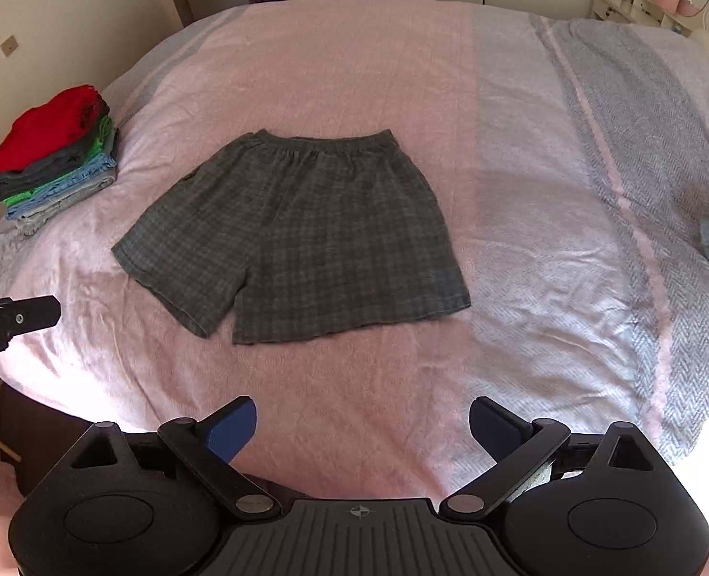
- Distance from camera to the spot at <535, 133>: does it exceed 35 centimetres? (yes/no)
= Yes.
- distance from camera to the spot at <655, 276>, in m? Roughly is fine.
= 0.36
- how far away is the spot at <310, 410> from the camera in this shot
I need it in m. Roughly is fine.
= 0.36
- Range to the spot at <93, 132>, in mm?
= 568
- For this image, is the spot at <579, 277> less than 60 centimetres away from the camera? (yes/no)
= Yes.
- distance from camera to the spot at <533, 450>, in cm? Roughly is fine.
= 7
